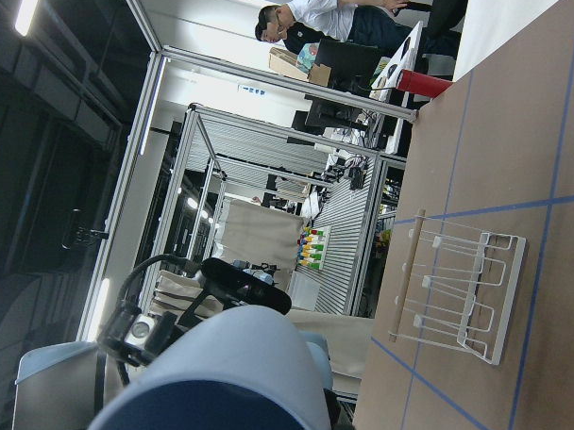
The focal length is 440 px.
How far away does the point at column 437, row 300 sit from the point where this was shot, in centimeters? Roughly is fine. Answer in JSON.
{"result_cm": 104}
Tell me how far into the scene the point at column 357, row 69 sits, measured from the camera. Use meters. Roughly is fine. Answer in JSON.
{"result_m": 2.27}
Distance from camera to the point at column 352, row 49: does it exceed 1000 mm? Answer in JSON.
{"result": true}
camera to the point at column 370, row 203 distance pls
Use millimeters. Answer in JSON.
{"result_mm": 2152}
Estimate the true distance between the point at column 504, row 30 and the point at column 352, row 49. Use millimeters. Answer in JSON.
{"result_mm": 1056}
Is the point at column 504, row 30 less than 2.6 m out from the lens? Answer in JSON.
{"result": true}
